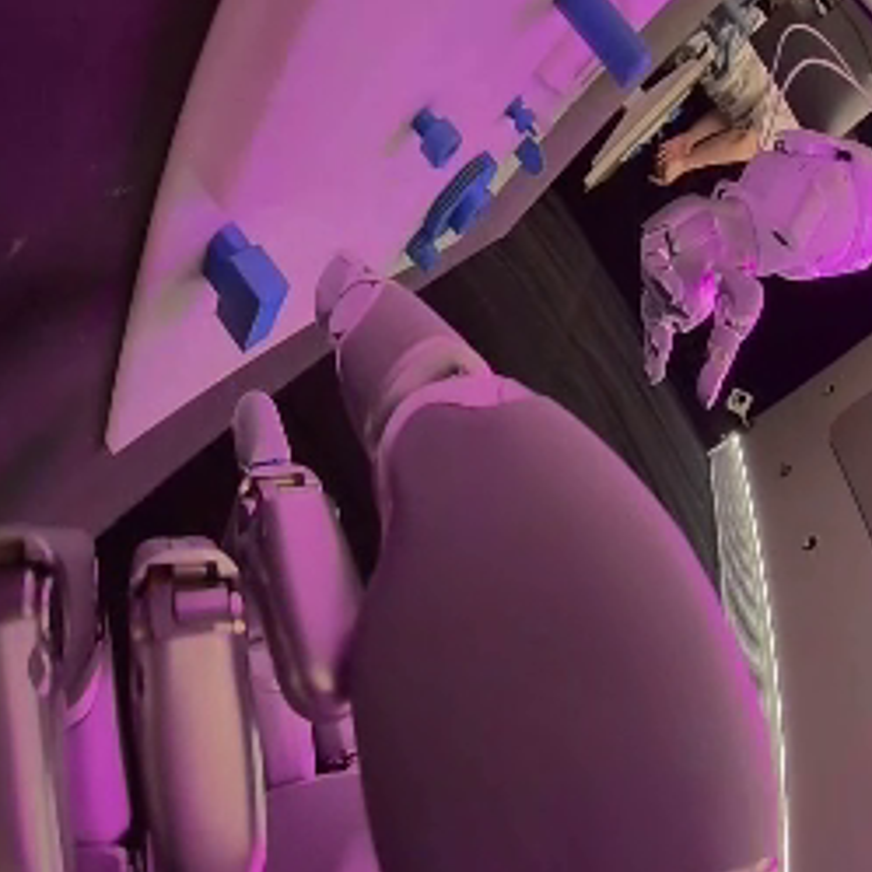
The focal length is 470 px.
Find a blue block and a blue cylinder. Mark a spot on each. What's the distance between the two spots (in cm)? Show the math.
Blue block: pixel (250, 285), depth ≈ 12.5 cm
Blue cylinder: pixel (576, 1), depth ≈ 12.1 cm
Offset in the image plane ≈ 13.6 cm
Depth offset = 12.5 - 12.1 = 0.4 cm
Straight-line distance = sqrt(offset in the image plane^2 + depth offset^2) = sqrt(13.6^2 + 0.4^2) = 13.6 cm
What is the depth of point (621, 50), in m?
0.123
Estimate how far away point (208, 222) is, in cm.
12.1
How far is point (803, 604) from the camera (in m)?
1.402
